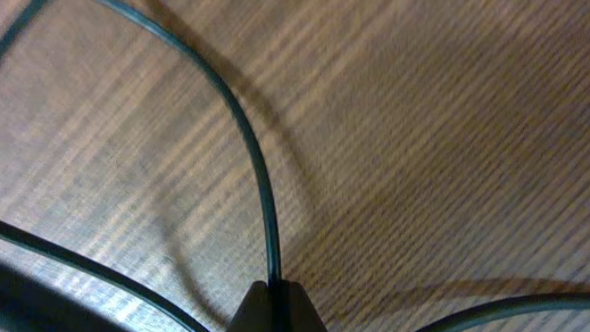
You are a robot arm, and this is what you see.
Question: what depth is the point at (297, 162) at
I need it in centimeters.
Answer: Relative to the camera, the point at (297, 162) sits at a depth of 10.8 centimeters.

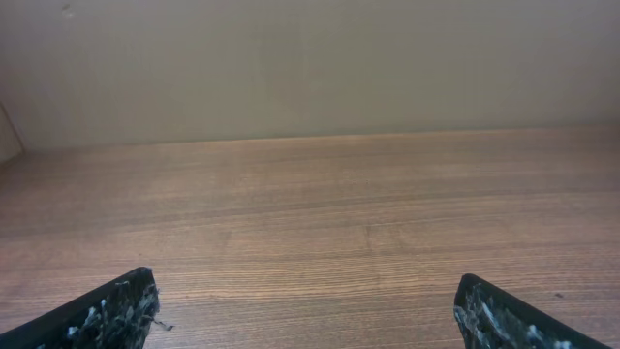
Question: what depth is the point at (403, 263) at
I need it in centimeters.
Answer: Relative to the camera, the point at (403, 263) sits at a depth of 33.0 centimeters.

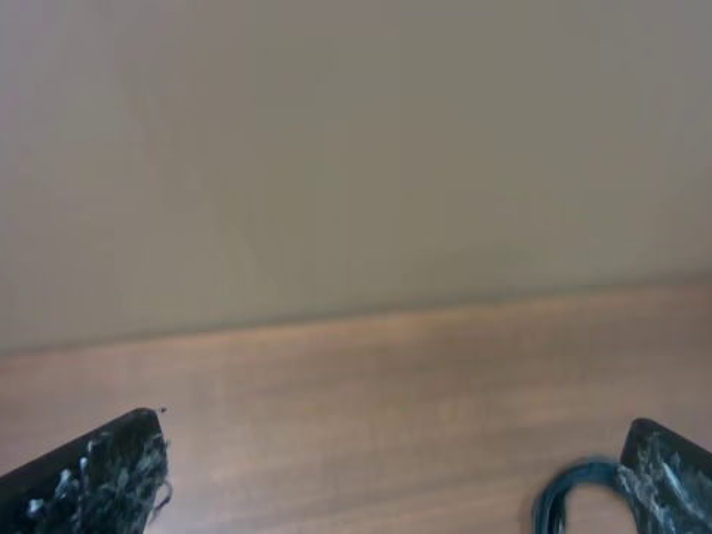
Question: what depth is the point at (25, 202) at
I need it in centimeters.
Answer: Relative to the camera, the point at (25, 202) sits at a depth of 49.3 centimeters.

